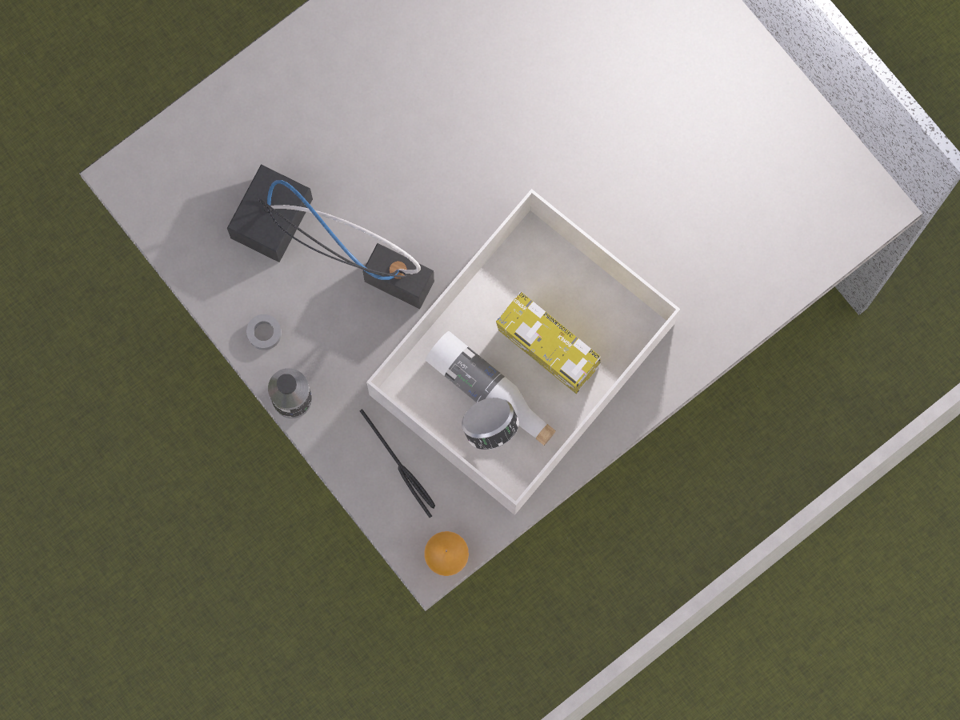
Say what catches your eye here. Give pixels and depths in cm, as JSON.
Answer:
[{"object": "box", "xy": [548, 342], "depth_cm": 427.5}]

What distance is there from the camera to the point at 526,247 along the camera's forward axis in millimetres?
4410

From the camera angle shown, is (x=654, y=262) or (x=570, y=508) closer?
(x=654, y=262)

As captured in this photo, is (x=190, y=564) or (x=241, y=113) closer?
(x=241, y=113)

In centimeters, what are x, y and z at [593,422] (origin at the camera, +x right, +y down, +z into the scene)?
(18.0, 9.8, 436.3)

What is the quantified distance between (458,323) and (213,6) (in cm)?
120.4

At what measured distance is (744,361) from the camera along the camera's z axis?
5179mm

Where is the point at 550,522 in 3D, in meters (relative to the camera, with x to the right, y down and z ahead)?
(0.132, 0.302, 5.122)

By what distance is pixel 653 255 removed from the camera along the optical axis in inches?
173.70

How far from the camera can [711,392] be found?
16.954ft

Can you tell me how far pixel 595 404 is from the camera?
4.37 metres

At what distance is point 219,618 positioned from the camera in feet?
16.69

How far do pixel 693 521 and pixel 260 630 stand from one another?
32.61 inches

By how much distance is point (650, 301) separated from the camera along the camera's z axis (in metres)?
4.35

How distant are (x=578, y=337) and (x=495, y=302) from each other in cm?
14.4

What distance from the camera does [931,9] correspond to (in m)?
5.31

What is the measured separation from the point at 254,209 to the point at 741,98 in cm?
81.0
